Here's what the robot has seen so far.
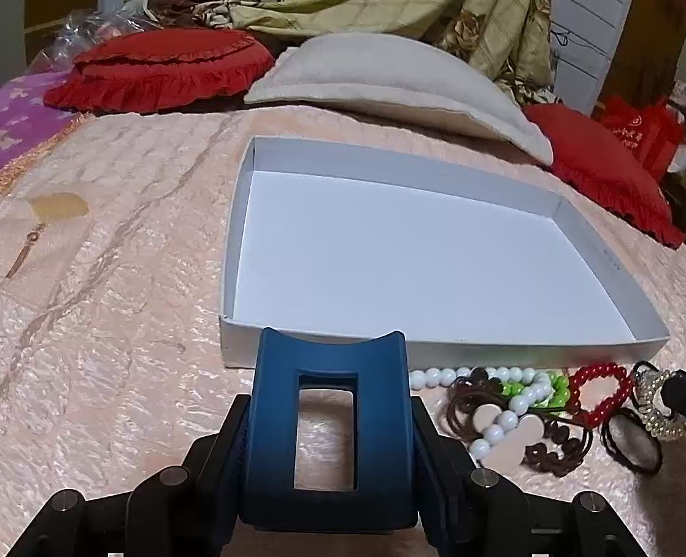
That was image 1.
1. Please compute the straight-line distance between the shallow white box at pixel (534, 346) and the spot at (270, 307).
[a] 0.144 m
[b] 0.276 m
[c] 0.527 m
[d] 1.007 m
[a] 0.144 m
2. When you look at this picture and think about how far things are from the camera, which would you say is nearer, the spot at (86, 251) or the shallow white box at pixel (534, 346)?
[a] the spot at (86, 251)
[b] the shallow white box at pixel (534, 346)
[b] the shallow white box at pixel (534, 346)
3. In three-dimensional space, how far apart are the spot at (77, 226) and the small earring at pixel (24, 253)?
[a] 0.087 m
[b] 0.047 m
[b] 0.047 m
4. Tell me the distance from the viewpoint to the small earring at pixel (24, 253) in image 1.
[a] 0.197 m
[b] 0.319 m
[a] 0.197 m
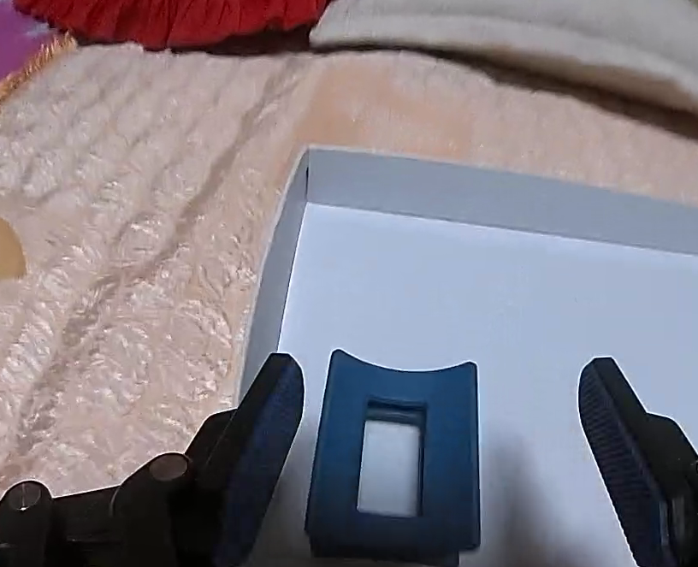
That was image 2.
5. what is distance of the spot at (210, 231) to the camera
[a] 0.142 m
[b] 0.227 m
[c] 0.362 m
[b] 0.227 m
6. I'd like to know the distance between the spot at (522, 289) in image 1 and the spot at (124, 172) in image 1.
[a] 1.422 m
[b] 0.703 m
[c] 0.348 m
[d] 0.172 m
[c] 0.348 m
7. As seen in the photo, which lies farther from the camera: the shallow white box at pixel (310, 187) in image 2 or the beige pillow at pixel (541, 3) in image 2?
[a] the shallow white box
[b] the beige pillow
[b] the beige pillow
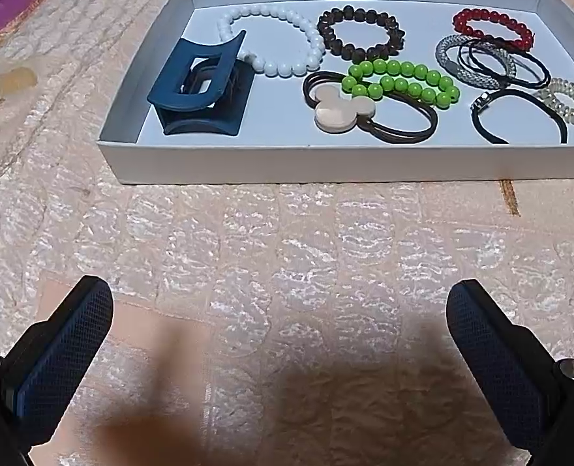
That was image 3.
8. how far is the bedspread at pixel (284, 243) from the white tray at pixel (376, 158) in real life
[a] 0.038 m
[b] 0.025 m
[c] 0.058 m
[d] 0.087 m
[c] 0.058 m
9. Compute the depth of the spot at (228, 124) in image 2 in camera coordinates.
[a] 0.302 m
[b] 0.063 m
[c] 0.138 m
[a] 0.302 m
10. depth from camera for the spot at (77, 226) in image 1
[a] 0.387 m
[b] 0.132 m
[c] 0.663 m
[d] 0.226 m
[d] 0.226 m
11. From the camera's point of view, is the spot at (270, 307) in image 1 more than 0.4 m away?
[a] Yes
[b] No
[b] No
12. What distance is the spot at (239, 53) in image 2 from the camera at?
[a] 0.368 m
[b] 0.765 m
[a] 0.368 m
